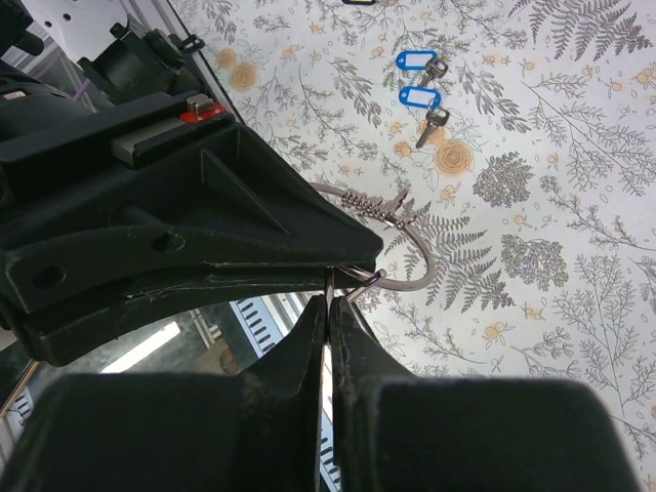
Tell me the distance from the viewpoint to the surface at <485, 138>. about 17.2 inches
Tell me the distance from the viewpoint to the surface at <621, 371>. about 15.1 inches
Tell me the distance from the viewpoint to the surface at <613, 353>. about 15.2 inches
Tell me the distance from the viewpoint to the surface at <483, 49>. about 17.6 inches
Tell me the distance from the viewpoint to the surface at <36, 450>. about 1.2 inches
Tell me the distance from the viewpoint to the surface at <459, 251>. about 17.1 inches
